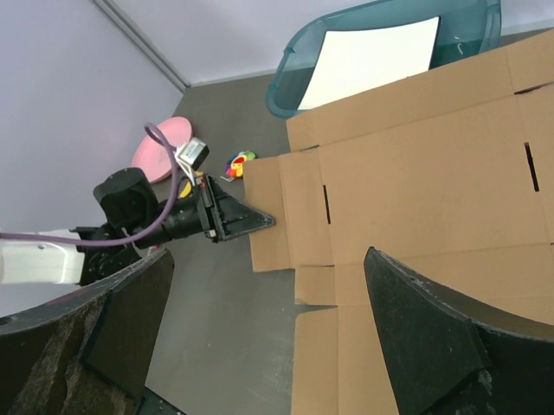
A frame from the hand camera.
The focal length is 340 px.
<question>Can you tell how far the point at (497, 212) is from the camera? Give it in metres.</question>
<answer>About 0.413 metres.</answer>
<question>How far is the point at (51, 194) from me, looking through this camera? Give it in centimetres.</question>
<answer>Around 77.5 centimetres.</answer>
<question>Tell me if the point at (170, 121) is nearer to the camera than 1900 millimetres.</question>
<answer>yes</answer>
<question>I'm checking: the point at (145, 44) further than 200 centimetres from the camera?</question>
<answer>no</answer>
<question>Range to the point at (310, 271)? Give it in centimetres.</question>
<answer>It's about 50.7 centimetres away.</answer>
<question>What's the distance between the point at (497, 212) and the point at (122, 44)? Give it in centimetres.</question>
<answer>Around 92.1 centimetres.</answer>
